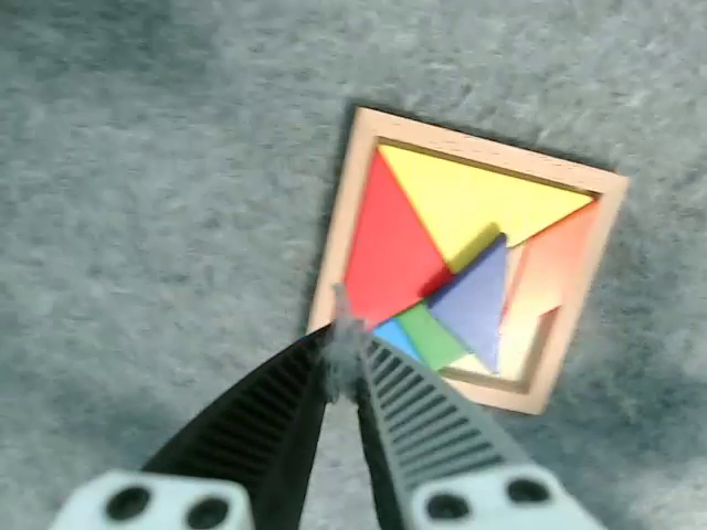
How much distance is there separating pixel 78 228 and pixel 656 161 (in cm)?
26.6

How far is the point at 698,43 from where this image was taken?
223 mm

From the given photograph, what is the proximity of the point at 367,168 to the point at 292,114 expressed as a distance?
0.040 metres

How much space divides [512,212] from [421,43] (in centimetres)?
8.5

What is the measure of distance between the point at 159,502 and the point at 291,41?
7.44 inches

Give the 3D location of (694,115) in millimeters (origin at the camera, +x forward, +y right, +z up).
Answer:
(230, 158, 71)

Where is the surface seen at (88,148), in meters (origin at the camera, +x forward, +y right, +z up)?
(0.215, -0.113, 0.052)

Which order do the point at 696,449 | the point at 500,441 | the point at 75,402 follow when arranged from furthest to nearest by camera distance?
the point at 696,449 → the point at 75,402 → the point at 500,441

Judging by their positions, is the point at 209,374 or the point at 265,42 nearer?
the point at 265,42

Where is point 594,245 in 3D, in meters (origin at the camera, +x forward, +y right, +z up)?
(0.236, 0.114, 0.011)

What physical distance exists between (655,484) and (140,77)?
0.331 metres

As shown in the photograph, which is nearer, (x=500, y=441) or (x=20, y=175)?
(x=500, y=441)

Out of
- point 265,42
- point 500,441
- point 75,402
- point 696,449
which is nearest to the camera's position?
point 500,441

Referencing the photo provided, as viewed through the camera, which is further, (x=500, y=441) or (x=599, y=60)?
(x=599, y=60)

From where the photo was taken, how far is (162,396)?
0.243 metres

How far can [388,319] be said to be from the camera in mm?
235

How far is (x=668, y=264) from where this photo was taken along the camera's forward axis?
247 millimetres

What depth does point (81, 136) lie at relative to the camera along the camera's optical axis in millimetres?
214

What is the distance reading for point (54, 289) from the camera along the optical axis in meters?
0.229

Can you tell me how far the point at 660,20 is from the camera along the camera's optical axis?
21.9 cm

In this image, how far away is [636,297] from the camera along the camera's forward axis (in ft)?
0.819

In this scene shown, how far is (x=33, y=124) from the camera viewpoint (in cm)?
21.2

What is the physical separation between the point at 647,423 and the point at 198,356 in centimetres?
23.7
